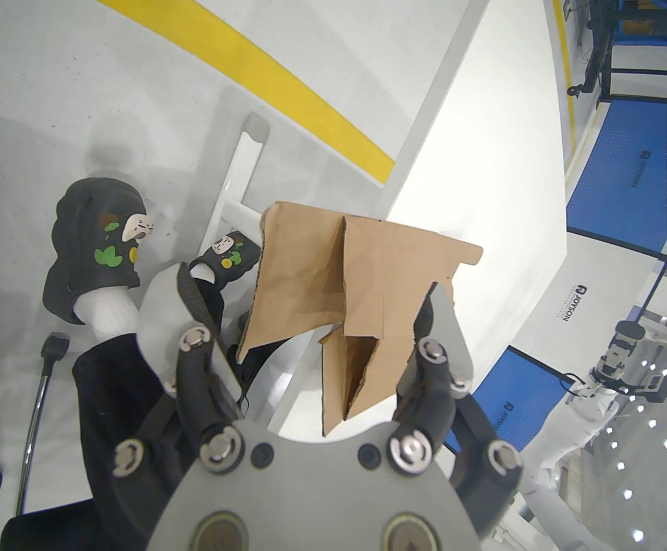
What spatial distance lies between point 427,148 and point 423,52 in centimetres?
106.9

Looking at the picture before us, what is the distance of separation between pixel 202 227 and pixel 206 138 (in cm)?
22.4

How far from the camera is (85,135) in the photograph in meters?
0.467

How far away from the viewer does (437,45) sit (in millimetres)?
880

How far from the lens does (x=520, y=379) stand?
2.674 meters

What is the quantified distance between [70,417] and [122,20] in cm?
97.1

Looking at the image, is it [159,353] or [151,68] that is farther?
[151,68]

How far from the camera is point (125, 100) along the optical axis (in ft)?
1.582

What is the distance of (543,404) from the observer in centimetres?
246.5

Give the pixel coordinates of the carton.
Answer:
(365, 277)

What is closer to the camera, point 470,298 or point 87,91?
point 470,298

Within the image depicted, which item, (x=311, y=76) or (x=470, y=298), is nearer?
(x=470, y=298)

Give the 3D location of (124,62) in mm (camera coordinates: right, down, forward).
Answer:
(-390, -436, 455)

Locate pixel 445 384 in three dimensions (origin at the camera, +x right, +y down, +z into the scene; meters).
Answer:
(0.040, 0.033, 0.078)

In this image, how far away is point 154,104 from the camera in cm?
51.3

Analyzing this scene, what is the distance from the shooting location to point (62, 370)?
593 millimetres

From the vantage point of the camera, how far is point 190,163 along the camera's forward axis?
0.601m

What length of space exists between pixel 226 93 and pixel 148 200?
1.052 feet
